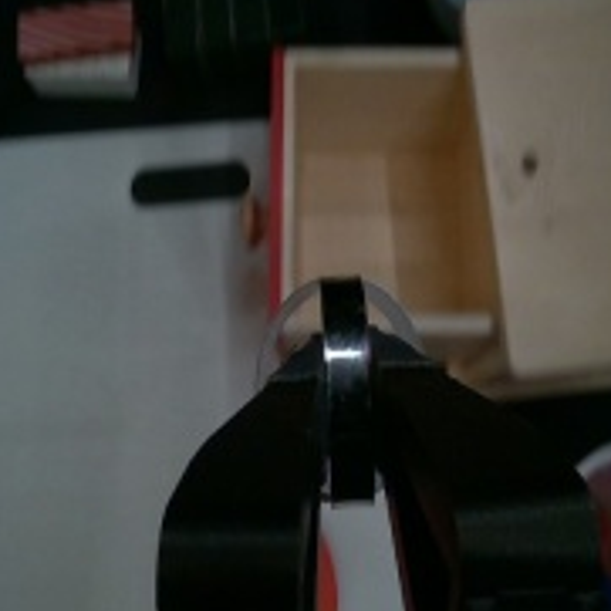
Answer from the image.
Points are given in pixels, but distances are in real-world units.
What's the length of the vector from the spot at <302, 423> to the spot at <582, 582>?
The actual distance between the spot at <302, 423> and the spot at <582, 582> is close to 47 millimetres.
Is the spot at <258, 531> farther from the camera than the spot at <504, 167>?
no
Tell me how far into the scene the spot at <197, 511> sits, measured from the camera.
The spot at <197, 511> appears at a camera distance of 74 millimetres.
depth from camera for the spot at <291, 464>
Along the camera's viewing axis, the spot at <291, 464> is 83 millimetres out.
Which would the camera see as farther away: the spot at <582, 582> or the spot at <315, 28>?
In this photo, of the spot at <582, 582> and the spot at <315, 28>, the more distant one is the spot at <315, 28>.
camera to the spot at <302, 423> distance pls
The camera sees the spot at <302, 423> at a depth of 95 millimetres.
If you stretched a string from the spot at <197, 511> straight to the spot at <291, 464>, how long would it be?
The distance of the spot at <197, 511> from the spot at <291, 464> is about 16 millimetres.
